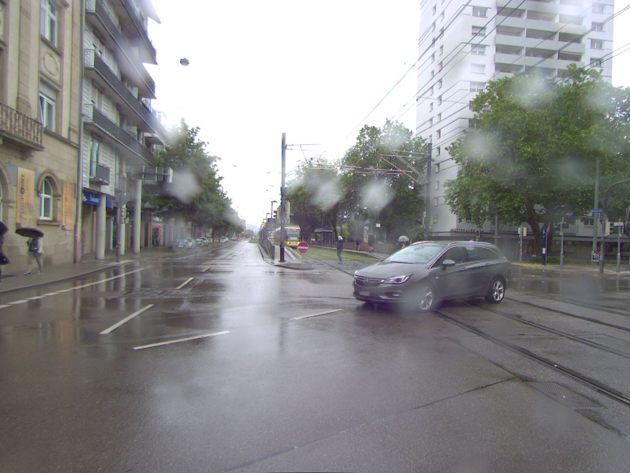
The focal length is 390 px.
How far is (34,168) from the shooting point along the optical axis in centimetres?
1543

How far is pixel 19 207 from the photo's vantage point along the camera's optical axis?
582 inches

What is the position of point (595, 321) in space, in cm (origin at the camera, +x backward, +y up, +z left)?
(-732, -153, -529)

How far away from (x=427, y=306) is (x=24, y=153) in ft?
52.0

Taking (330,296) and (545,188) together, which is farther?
(545,188)

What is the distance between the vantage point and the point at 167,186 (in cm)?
4094

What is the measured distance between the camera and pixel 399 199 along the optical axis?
64291mm

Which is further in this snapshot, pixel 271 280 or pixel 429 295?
pixel 271 280

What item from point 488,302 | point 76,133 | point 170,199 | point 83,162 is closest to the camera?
point 488,302

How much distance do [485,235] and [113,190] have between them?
2087 inches

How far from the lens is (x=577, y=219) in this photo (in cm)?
6290

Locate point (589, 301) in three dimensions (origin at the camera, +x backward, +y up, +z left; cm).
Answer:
(-989, -158, -699)

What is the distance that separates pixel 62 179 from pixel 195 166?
22.5 meters

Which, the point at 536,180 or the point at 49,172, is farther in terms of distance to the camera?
the point at 536,180

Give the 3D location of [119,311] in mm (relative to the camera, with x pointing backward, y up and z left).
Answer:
(-22748, -4259, 11550)

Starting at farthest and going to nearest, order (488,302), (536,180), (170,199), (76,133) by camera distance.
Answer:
(536,180), (170,199), (76,133), (488,302)

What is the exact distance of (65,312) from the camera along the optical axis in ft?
61.0

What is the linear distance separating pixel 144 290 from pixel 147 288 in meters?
0.13

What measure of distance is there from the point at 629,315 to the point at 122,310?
76.3 feet

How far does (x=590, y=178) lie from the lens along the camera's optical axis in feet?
118

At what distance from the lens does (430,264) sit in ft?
27.8

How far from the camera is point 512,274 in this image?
1008 centimetres

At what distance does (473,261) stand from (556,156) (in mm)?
35054
